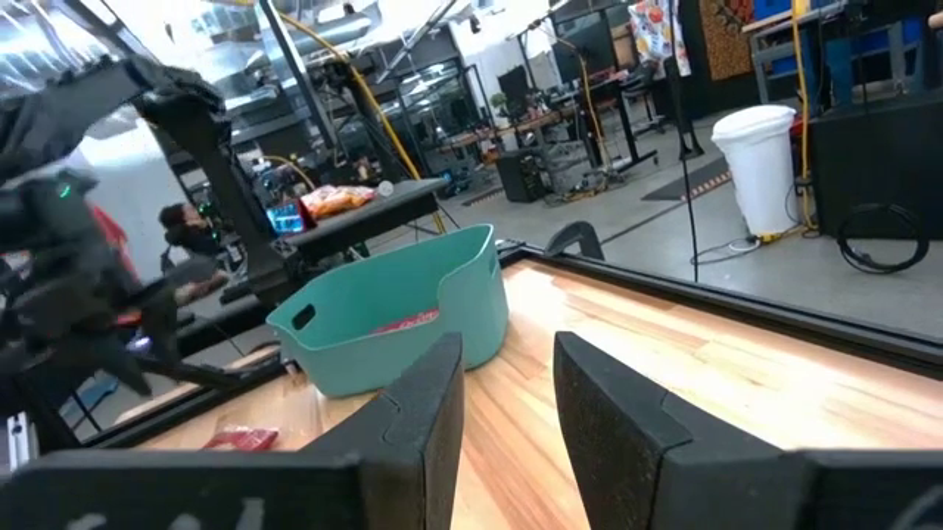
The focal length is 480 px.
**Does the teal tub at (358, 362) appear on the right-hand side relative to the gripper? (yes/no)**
no

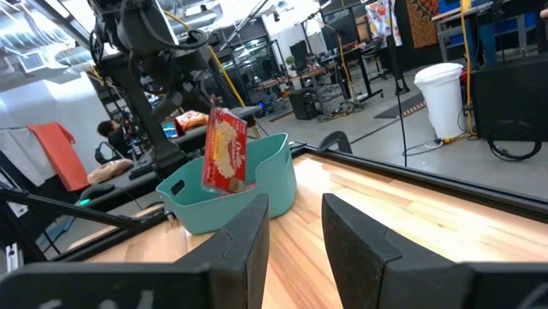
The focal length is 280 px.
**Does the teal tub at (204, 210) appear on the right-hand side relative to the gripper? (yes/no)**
no

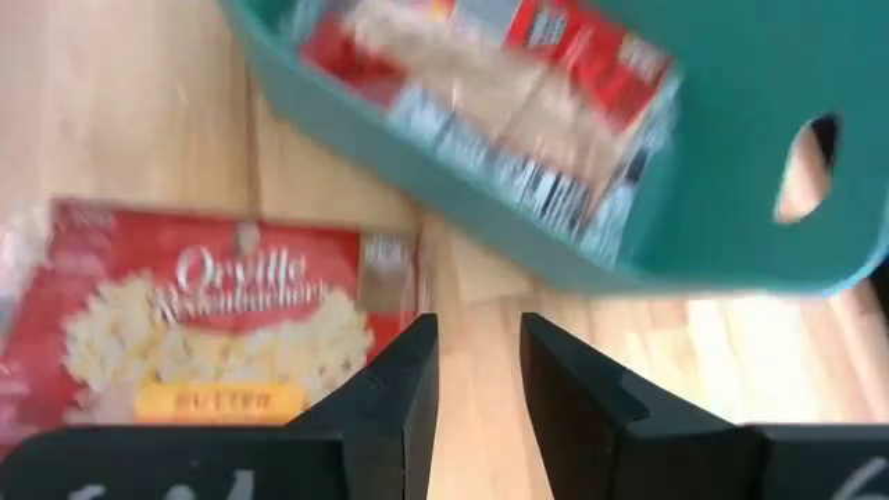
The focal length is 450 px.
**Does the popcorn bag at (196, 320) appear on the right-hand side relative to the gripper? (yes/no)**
no

